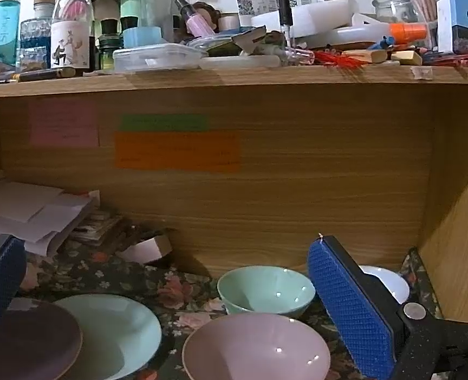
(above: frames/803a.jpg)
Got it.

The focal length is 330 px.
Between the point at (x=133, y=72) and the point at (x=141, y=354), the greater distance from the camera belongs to the point at (x=141, y=354).
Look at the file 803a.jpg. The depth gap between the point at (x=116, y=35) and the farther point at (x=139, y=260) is 16cm.
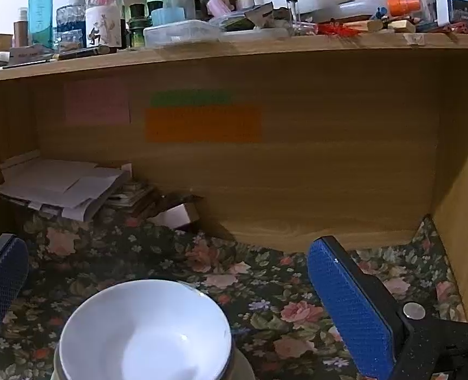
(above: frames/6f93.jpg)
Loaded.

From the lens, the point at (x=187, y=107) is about 55cm away.
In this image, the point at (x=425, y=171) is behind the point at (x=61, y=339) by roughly 28cm.
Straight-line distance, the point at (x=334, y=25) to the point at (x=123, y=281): 46cm.
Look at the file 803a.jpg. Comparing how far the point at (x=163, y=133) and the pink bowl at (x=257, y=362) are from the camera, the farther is the point at (x=163, y=133).
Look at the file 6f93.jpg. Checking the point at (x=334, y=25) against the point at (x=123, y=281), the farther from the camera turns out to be the point at (x=123, y=281).
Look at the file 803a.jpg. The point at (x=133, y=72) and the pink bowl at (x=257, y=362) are 35cm apart.
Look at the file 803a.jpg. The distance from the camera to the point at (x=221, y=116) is 50cm.
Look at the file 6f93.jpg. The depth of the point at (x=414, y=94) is 48cm.
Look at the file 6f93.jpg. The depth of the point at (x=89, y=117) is 59cm.
